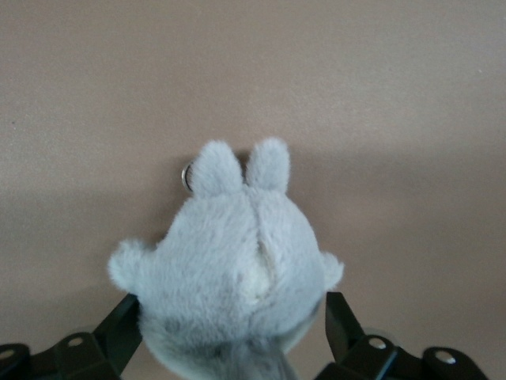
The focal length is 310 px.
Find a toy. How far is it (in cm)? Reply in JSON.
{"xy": [232, 273], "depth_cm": 12.3}
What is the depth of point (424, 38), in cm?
19.0
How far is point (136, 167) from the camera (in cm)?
16.4
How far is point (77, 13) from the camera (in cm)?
15.2
